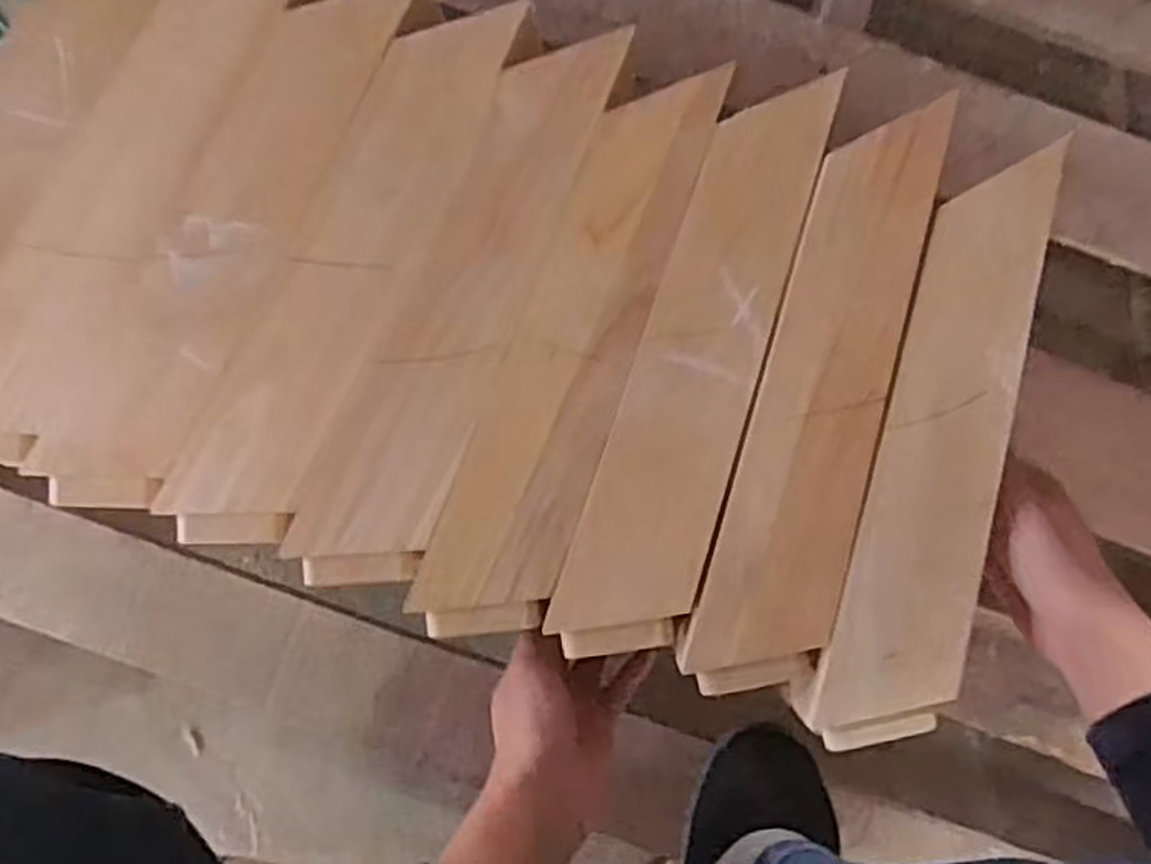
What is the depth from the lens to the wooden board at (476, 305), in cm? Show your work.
Opposite edges: (573, 45), (330, 586)
True span parallel to the image plane ≈ 28.9 cm
Span in pixels = sqrt((573 - 330)^2 + (586 - 45)^2) = 593 px
Focal length ≈ 930 px
Distance = focal length * true span / span in pixels = 930 * 28.9 / 593 = 45.3 cm
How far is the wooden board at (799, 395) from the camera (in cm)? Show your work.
Opposite edges: (913, 114), (738, 692)
True span parallel to the image plane ≈ 29.1 cm
Span in pixels = sqrt((913 - 738)^2 + (692 - 114)^2) = 604 px
Distance = focal length * true span / span in pixels = 930 * 29.1 / 604 = 44.8 cm
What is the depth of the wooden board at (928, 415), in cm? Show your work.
Opposite edges: (1041, 150), (854, 746)
True span parallel to the image plane ≈ 29.7 cm
Span in pixels = sqrt((1041 - 854)^2 + (746 - 150)^2) = 625 px
Distance = focal length * true span / span in pixels = 930 * 29.7 / 625 = 44.2 cm
